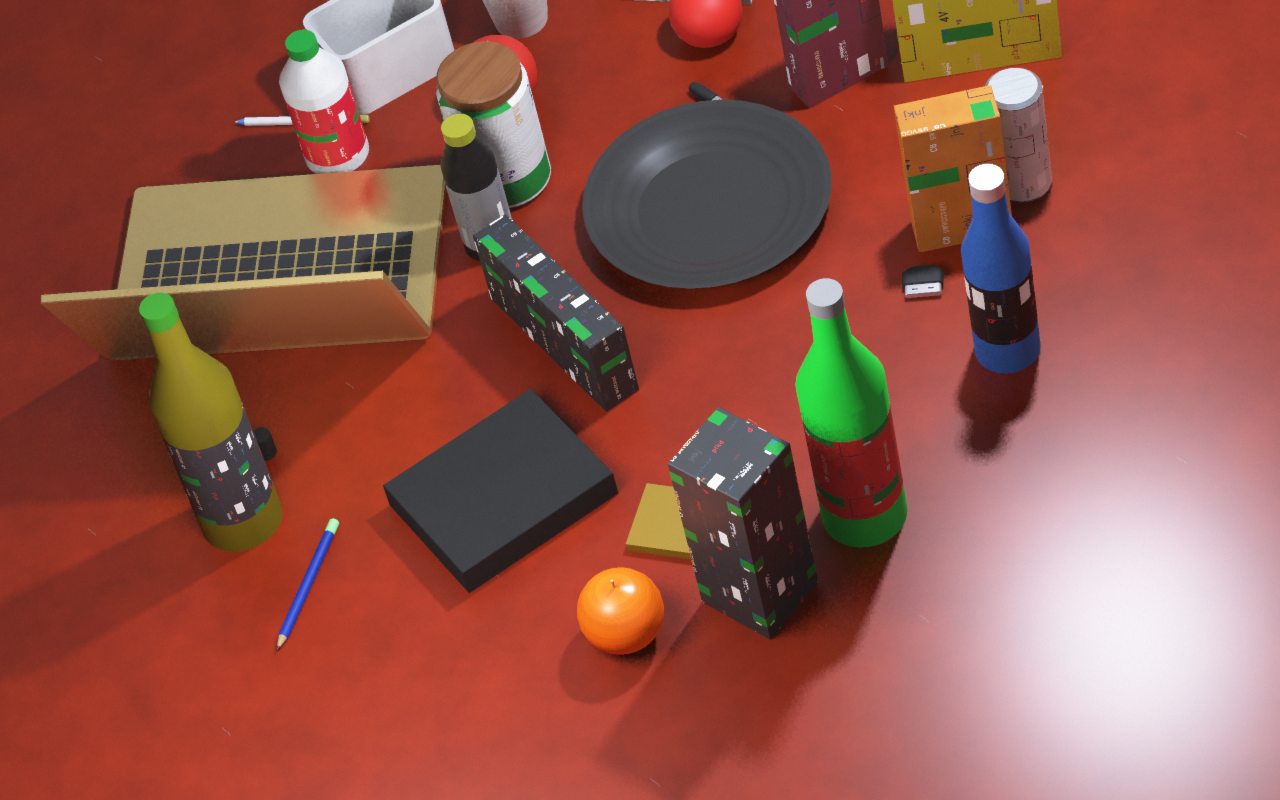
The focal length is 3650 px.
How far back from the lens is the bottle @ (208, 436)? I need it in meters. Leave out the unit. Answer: 3.18
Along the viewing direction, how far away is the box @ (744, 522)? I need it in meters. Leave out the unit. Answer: 3.02
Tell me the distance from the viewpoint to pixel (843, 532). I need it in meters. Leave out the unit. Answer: 3.19
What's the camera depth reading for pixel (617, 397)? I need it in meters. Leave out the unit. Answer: 3.33
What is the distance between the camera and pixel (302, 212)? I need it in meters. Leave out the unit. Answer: 3.54
